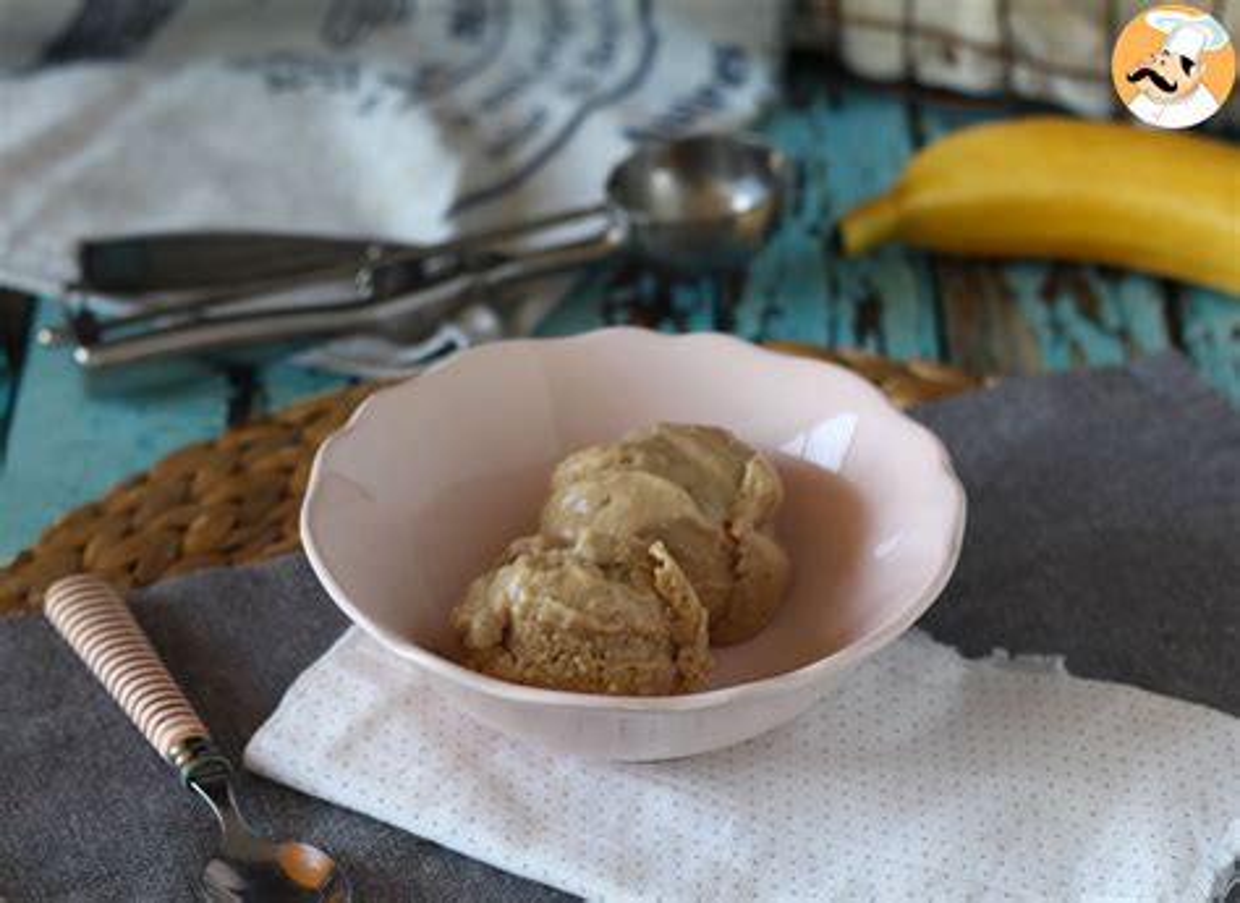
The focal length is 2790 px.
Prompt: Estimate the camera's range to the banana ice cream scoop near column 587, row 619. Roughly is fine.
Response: Maybe 591 millimeters.

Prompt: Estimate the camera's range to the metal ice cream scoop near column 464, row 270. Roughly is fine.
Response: Maybe 832 millimeters.

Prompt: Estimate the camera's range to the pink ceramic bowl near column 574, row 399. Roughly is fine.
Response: Maybe 680 millimeters.

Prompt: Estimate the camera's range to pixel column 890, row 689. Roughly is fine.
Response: Maybe 627 millimeters.

